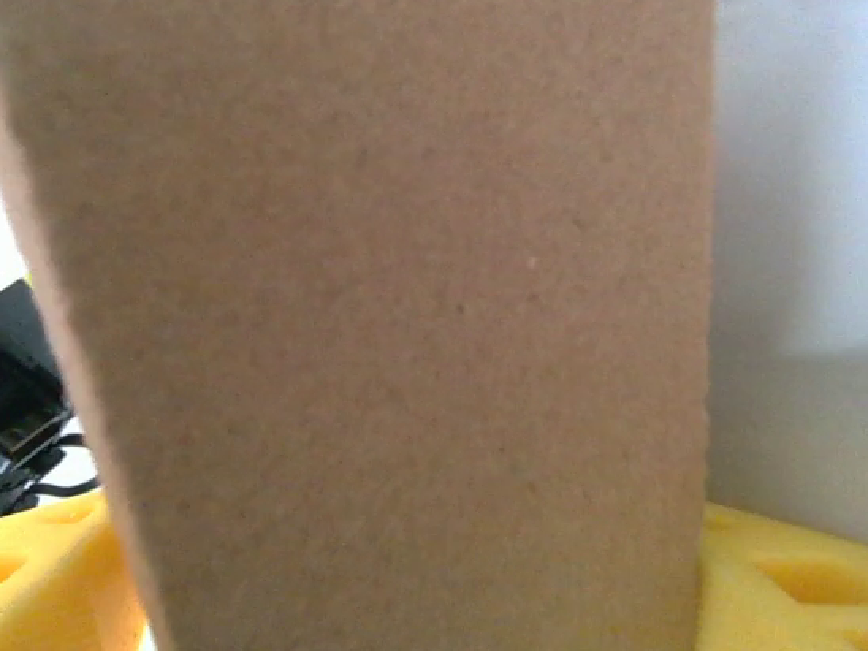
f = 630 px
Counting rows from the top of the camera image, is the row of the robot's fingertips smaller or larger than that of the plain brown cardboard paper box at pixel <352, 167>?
larger
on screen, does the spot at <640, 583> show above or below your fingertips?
below
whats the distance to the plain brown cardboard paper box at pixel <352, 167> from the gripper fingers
63 millimetres
